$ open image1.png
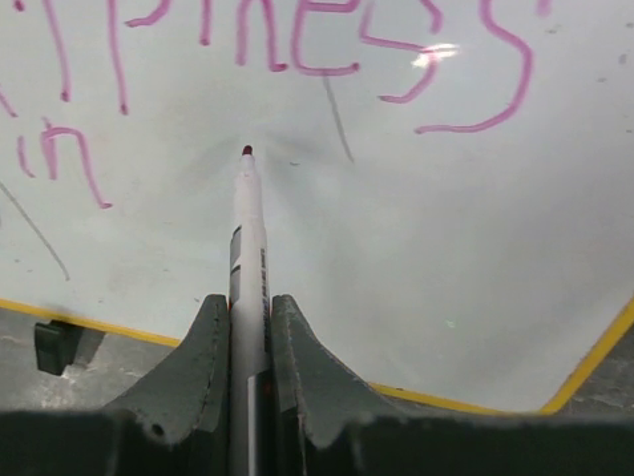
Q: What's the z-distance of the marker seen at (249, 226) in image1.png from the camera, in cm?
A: Around 15.3 cm
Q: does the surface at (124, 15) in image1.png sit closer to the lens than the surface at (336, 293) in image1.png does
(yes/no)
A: Yes
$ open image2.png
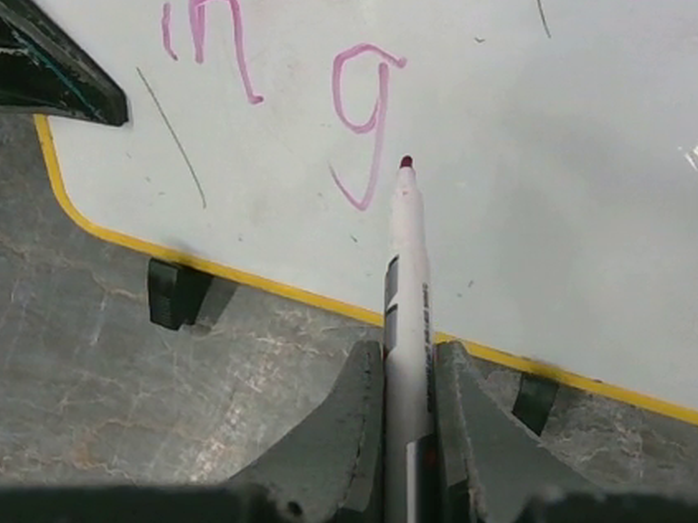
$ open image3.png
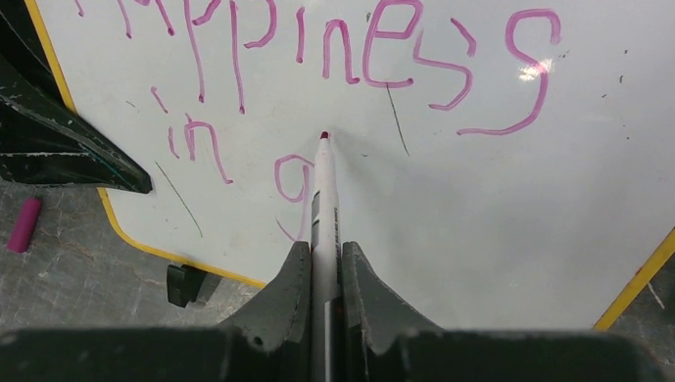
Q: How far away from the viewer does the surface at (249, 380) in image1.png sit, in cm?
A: Around 10.7 cm
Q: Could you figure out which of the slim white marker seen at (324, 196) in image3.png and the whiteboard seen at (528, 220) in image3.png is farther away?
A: The whiteboard
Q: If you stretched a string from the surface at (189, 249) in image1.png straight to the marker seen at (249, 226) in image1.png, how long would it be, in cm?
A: Around 8.5 cm
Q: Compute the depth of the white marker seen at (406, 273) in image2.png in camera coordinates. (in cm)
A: Around 15.1 cm
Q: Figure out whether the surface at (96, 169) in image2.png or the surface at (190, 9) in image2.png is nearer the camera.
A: The surface at (190, 9) in image2.png
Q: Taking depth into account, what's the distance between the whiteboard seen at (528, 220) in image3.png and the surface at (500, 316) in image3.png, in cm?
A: Around 7.0 cm
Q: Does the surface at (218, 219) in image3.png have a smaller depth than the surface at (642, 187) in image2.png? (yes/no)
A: No
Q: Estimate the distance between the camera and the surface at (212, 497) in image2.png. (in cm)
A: Around 3.8 cm
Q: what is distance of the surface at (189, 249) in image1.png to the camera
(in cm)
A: Around 23.0 cm
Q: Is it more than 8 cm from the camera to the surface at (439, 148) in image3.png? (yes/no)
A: Yes
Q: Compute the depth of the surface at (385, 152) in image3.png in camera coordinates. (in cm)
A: Around 20.0 cm
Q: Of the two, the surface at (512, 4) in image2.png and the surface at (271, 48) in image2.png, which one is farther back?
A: The surface at (271, 48) in image2.png
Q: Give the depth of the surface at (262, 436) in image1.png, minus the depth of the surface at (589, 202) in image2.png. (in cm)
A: -12.4 cm
